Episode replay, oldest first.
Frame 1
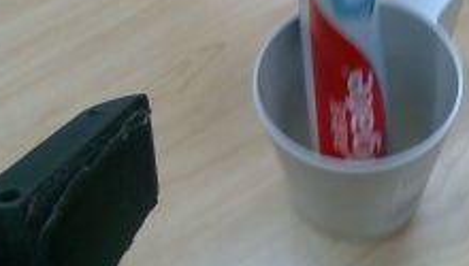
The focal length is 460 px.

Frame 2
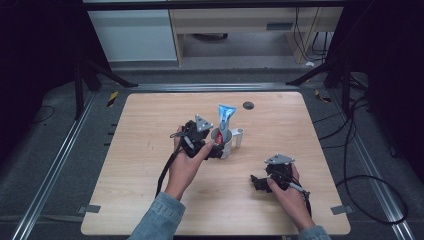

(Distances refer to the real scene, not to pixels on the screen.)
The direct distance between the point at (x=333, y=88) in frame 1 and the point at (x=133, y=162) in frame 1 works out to 84mm.
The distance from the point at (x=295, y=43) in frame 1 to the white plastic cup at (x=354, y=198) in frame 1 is 65mm.
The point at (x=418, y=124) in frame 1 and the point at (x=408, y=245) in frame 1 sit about 63mm from each other.
